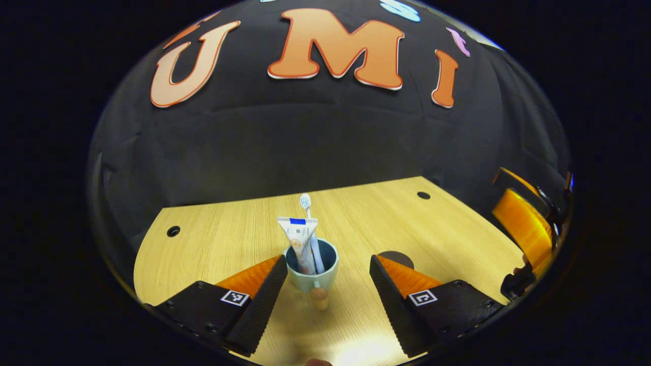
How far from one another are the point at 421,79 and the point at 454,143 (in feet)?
1.440

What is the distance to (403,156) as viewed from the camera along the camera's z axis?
1.914 ft

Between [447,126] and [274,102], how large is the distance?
0.711 meters

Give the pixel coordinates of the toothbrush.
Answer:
(306, 203)

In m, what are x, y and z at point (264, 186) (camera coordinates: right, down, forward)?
(-0.200, 0.002, 0.515)

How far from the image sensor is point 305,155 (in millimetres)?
481

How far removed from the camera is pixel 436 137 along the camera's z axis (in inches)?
22.17

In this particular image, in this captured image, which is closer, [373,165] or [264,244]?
[264,244]

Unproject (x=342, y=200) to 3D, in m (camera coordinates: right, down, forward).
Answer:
(0.059, 0.055, 0.548)

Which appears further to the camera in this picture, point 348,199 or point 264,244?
point 348,199

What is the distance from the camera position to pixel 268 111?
365mm

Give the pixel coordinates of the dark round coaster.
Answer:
[399, 257]

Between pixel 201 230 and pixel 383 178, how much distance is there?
69.2cm

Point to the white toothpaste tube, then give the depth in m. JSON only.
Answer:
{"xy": [300, 239], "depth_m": 0.190}

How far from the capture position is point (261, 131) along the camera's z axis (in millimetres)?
397

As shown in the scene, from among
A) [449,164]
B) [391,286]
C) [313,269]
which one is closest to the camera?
[391,286]

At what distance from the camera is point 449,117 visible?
1.649ft

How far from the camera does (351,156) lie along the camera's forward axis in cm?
52.5

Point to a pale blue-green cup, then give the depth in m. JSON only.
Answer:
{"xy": [312, 273], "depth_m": 0.206}

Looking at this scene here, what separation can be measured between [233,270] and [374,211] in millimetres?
445

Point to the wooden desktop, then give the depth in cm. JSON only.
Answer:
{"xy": [229, 229], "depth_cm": 40.1}

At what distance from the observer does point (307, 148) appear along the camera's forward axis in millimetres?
468
